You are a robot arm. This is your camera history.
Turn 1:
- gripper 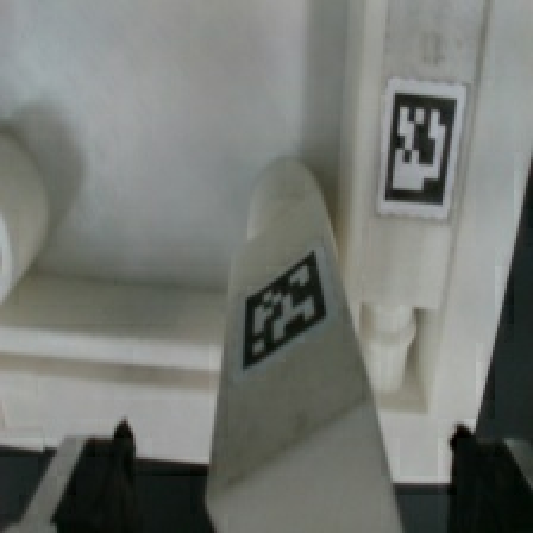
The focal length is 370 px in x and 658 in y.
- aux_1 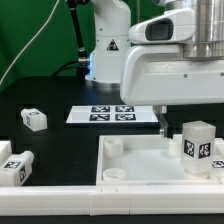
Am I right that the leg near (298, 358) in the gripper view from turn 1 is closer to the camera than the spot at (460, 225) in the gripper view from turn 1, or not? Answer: Yes.
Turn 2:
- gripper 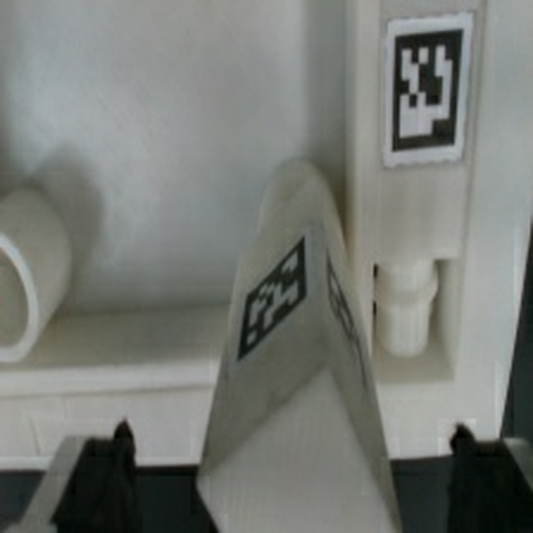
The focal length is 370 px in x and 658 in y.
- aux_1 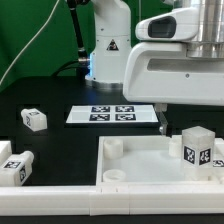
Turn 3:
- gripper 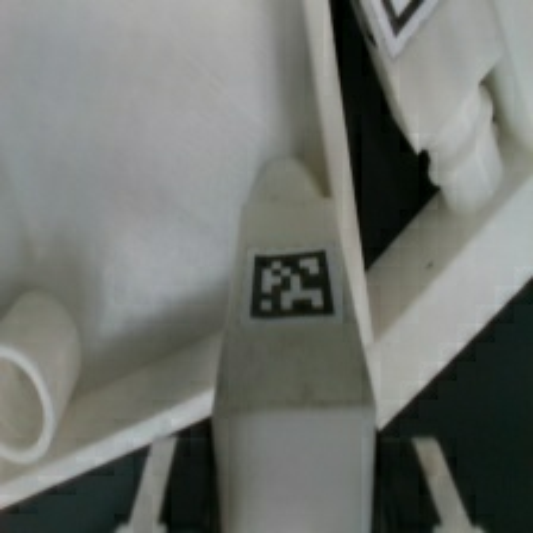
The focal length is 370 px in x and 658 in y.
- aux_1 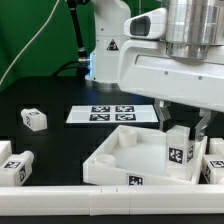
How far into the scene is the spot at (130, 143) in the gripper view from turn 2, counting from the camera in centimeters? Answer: 14.7
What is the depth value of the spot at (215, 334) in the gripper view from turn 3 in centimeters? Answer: 16.6
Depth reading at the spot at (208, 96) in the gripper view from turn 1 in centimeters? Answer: 14.1
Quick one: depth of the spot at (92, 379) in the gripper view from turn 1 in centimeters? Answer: 14.5
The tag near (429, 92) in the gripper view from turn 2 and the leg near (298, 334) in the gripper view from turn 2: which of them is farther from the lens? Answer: tag
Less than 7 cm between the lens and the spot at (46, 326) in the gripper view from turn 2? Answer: No.
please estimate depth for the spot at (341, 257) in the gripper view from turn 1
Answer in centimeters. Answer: 13.5
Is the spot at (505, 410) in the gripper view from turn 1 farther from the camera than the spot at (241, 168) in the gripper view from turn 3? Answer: Yes.
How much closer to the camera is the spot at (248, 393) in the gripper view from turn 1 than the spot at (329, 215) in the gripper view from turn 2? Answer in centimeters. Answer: 4.6
